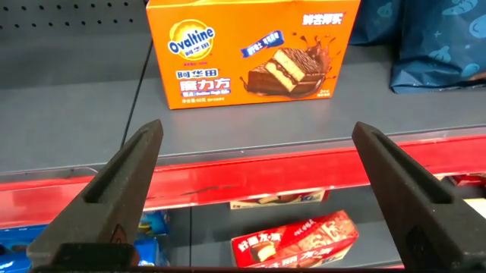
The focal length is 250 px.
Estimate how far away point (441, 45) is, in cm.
26.4
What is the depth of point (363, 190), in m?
0.68
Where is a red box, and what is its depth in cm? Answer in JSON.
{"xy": [306, 243], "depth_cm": 47.4}
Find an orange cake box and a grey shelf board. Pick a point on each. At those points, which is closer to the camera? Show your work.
Orange cake box: pixel (248, 51), depth ≈ 23.3 cm
Grey shelf board: pixel (222, 224), depth ≈ 61.5 cm
Comparison: 23.3 < 61.5
Closer to the camera: orange cake box
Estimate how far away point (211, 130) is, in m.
0.24
